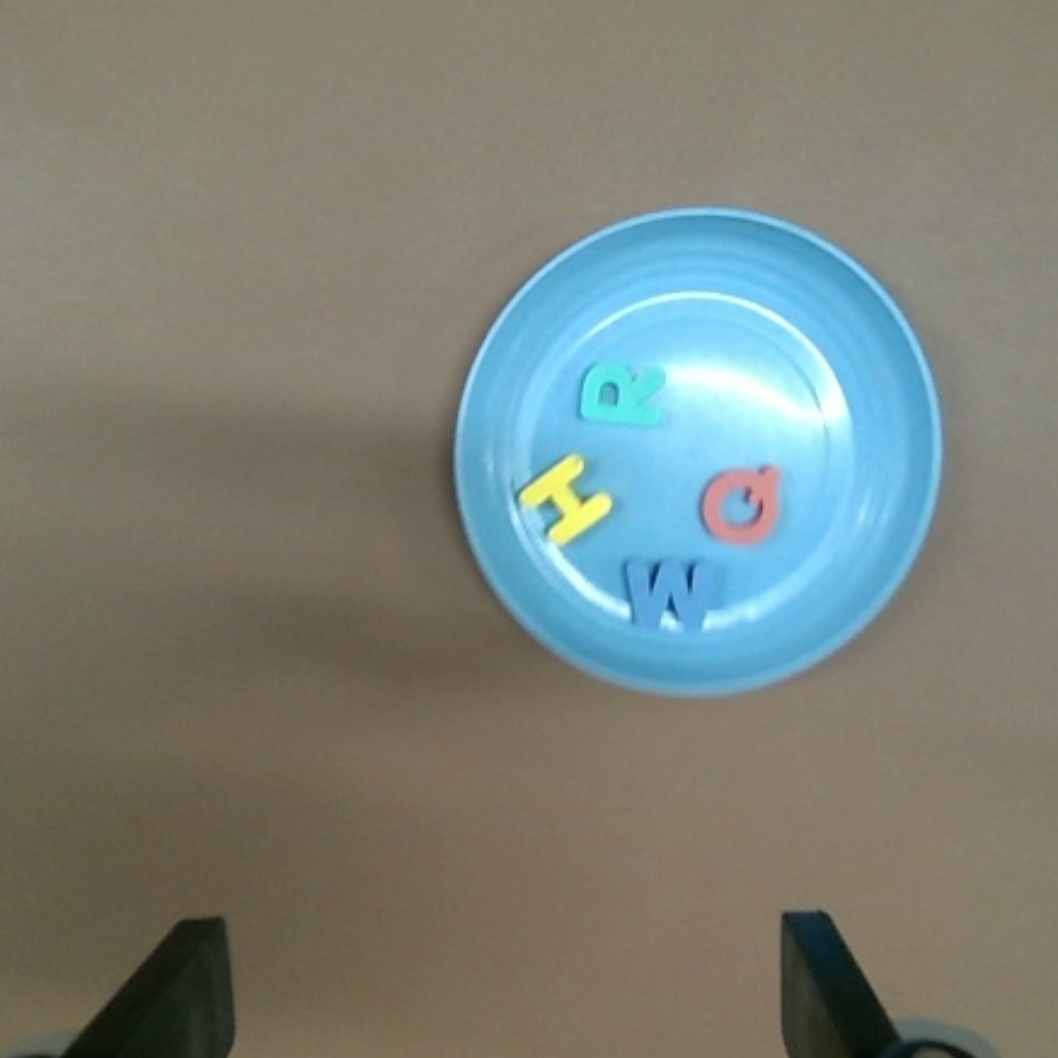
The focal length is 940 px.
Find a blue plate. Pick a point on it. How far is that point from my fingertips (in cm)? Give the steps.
Where the fingertips would meet: pixel (507, 926), depth ≈ 16.4 cm
Blue plate: pixel (700, 417), depth ≈ 39.8 cm
Forward = object depth - fingertip depth = 39.8 - 16.4 = 23.4 cm
Right of the fingertips ≈ 6.7 cm
Down from the fingertips ≈ -13.1 cm
Total distance = √(forward² + right² + down²) = √(23.4² + 6.7² + (-13.1)²) = 27.6 cm
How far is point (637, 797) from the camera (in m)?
0.44
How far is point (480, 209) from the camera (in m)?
0.39
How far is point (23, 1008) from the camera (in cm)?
47.9
